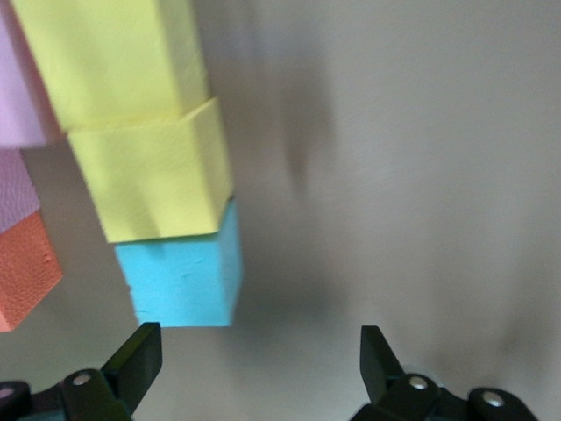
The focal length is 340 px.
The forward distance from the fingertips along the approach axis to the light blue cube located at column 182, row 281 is 1.1in.
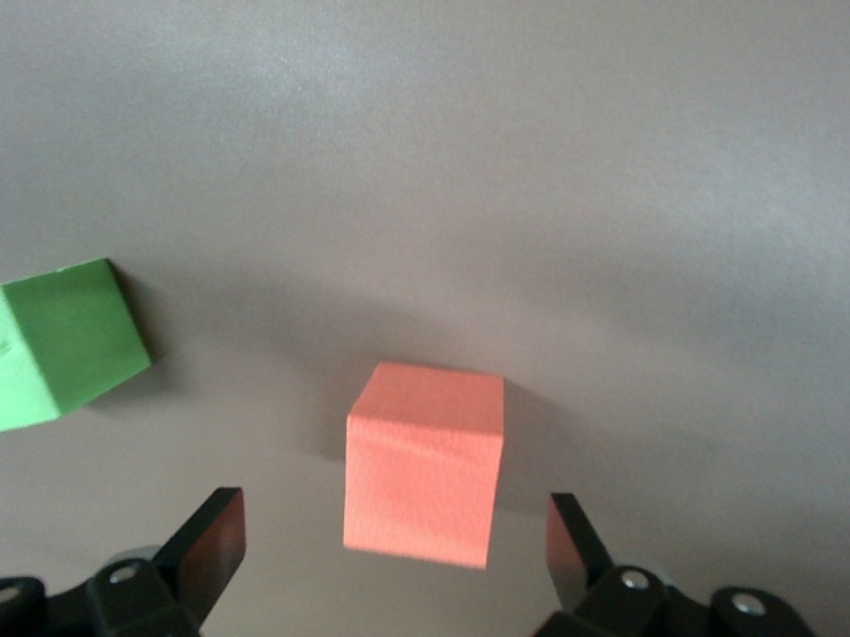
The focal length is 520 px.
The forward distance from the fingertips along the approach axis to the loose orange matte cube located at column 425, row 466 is 1.2in.
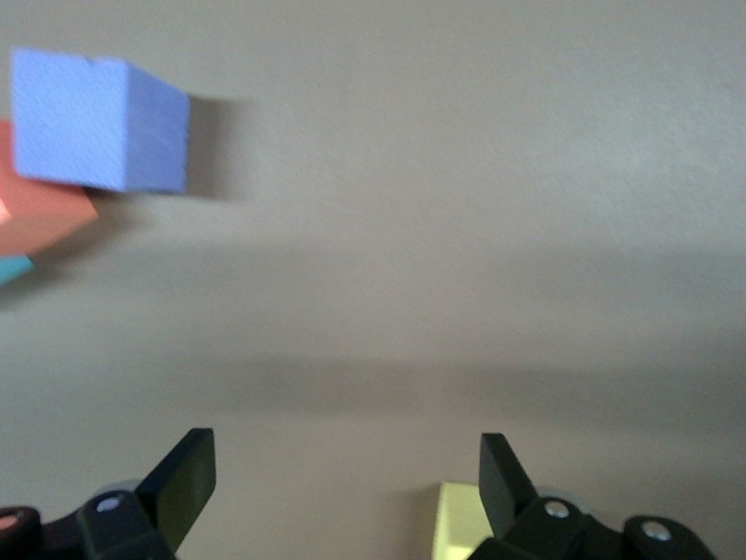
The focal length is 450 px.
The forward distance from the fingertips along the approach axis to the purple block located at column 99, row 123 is 2.5in.
